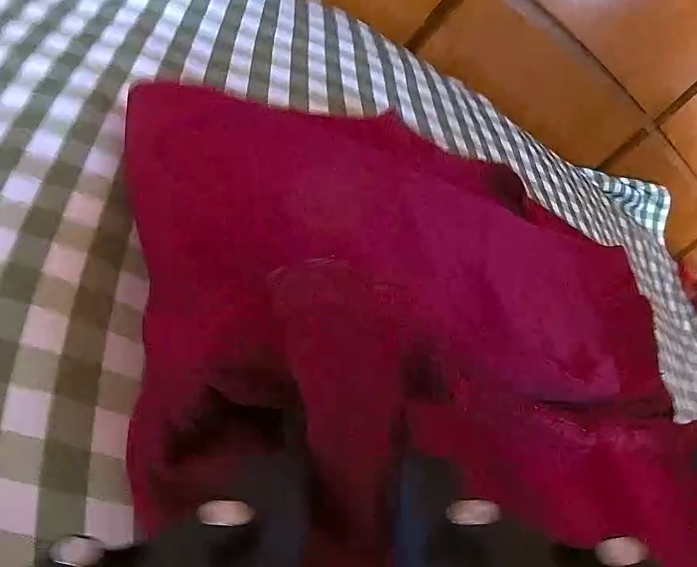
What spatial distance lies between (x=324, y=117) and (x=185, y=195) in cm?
12.2

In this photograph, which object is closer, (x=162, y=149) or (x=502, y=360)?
(x=162, y=149)

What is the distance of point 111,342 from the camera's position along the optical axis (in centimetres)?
15.1

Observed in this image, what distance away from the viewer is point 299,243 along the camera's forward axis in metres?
0.208

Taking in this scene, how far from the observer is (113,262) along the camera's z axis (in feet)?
0.552

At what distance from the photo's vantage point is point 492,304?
0.262m

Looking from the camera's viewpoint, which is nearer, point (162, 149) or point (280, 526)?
point (280, 526)

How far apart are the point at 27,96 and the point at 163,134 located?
0.076m

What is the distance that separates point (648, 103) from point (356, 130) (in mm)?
596

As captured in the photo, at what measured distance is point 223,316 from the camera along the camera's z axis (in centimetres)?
16.3

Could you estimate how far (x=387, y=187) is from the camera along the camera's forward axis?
0.259 metres

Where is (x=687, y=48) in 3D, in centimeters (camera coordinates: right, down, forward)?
(50.6, -35.5, 53.5)

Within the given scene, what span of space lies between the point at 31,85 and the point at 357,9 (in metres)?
0.403

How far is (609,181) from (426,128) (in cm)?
51.8

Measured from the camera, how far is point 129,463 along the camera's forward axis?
0.131 meters

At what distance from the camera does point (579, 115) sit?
25.10 inches

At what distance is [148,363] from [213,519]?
9.2cm

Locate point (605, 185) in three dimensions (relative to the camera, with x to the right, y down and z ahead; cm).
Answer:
(43.3, -16.8, 73.1)

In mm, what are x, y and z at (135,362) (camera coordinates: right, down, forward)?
(-72, 26, 152)

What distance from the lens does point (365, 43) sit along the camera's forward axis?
16.52 inches

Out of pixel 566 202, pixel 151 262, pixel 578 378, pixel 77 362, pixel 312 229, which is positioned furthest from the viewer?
pixel 566 202

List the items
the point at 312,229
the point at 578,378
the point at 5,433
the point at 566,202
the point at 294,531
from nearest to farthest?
1. the point at 294,531
2. the point at 5,433
3. the point at 312,229
4. the point at 578,378
5. the point at 566,202

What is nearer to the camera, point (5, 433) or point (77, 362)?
point (5, 433)
